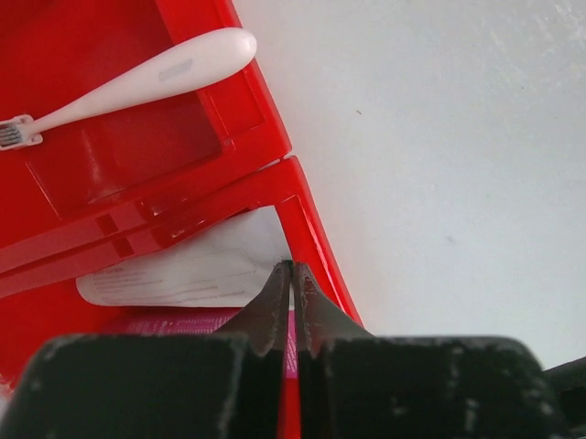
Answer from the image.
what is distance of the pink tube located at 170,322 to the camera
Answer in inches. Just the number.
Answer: 7.4
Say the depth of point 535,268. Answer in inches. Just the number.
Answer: 7.0
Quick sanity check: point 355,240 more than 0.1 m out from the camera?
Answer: Yep.
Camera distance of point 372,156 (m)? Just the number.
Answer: 0.177
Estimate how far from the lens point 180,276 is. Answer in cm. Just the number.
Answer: 17.5
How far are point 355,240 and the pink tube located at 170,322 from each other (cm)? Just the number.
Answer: 10.8
